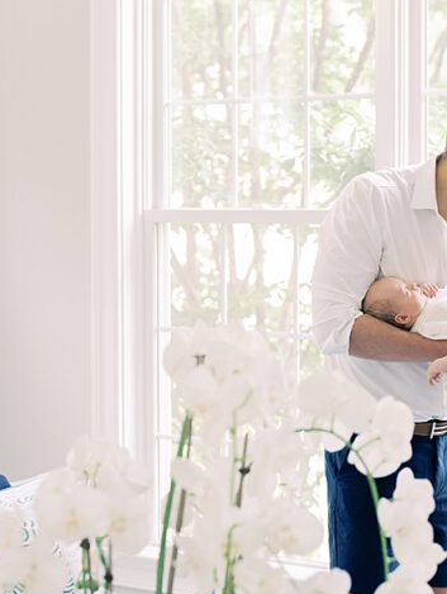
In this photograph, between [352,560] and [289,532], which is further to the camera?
[352,560]

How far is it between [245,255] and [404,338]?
1.11 metres

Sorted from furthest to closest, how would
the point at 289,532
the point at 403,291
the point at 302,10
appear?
the point at 302,10
the point at 403,291
the point at 289,532

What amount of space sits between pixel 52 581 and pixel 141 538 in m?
0.12

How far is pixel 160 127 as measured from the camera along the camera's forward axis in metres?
4.63

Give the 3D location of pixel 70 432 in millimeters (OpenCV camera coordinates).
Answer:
(-498, 441, 4743)

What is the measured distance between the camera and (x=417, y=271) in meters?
3.61

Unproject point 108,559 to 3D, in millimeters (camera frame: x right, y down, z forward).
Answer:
(-151, 344, 1914)

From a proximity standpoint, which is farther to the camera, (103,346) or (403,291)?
(103,346)

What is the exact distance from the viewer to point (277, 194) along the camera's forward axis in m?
4.43

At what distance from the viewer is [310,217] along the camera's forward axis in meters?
4.32

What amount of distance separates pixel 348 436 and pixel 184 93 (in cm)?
285

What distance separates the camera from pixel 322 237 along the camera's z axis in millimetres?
3652

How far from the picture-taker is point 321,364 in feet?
14.1

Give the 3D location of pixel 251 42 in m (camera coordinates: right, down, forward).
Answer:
(0.09, -0.80, 4.46)

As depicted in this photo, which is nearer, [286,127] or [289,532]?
[289,532]

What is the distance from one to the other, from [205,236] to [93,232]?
14.2 inches

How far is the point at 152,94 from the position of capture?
182 inches

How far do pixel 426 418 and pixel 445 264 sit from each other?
15.5 inches

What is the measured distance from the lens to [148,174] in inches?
182

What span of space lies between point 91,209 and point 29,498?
122 centimetres

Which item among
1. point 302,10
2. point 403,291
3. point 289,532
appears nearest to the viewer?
point 289,532

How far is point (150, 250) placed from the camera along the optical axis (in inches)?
182
